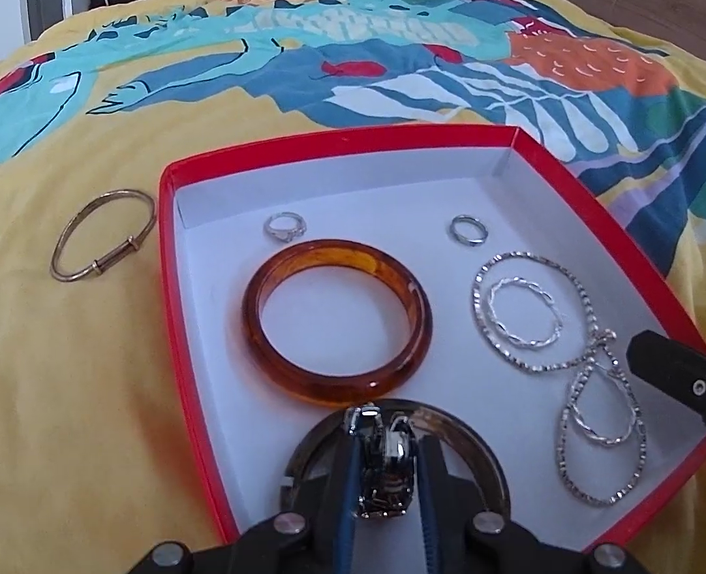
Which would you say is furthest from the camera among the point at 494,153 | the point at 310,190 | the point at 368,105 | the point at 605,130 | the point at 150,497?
the point at 605,130

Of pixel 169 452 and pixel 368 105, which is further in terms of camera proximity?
pixel 368 105

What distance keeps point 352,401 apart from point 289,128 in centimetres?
19.2

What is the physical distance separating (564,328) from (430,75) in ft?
0.877

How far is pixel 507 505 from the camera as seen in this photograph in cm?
11.3

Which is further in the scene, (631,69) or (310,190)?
(631,69)

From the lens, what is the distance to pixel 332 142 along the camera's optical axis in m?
0.193

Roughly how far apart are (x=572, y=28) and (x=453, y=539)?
765mm

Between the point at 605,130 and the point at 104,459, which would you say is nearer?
the point at 104,459

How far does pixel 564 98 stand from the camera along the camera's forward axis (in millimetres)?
369

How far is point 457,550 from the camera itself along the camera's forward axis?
6.6 cm

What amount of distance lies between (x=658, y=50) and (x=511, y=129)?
18.54 inches

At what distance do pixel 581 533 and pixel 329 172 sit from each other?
0.201 m

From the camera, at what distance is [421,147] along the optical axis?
0.698 feet

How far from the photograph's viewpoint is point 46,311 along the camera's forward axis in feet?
0.509

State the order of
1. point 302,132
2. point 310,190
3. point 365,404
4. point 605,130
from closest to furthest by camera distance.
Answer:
point 365,404
point 310,190
point 302,132
point 605,130

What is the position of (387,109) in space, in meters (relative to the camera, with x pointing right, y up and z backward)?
(0.023, 0.135, -0.281)

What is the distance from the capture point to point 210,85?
0.306m

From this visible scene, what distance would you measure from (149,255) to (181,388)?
4.02 inches

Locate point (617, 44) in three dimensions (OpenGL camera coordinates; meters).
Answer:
(0.360, 0.368, -0.405)

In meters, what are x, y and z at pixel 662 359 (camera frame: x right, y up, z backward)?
(0.110, -0.022, -0.111)

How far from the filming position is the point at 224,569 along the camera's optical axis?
2.52 inches

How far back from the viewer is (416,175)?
0.740 feet
